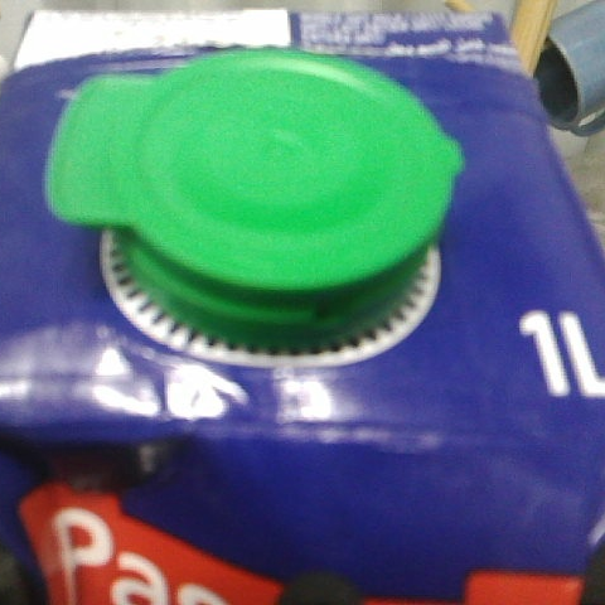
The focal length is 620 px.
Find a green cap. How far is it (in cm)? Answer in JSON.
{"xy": [272, 183], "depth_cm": 5.7}
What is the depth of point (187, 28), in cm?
9.0
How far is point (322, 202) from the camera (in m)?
0.06
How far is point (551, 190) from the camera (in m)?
0.07
